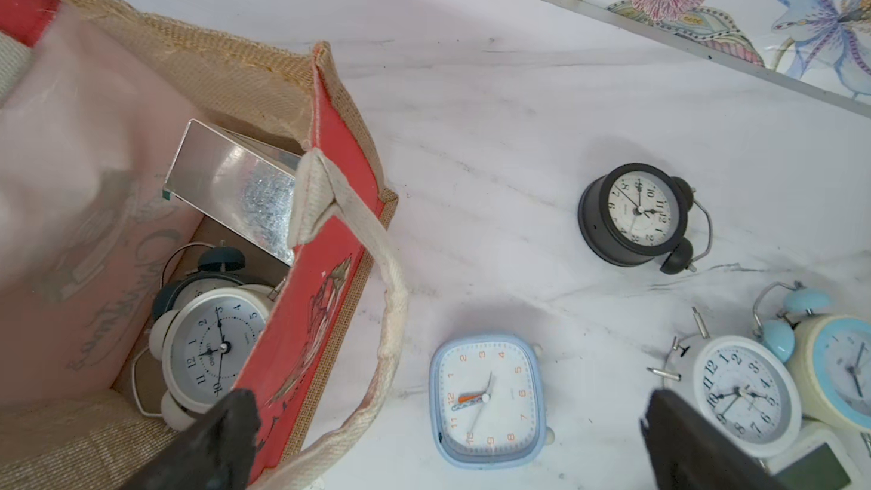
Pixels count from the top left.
Query: If I widen the canvas only on the side opposite where the white twin-bell alarm clock near x=212, y=341 lies relative to the gripper, do I extend the left or right edge? Answer in JSON.
Result: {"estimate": "right"}
Query: If a visual-servo error is the light-blue square alarm clock near x=489, y=400's pixel position minus the white twin-bell alarm clock near x=212, y=341's, does the x part of that error point left or right? Answer in JSON.
Result: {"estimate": "right"}
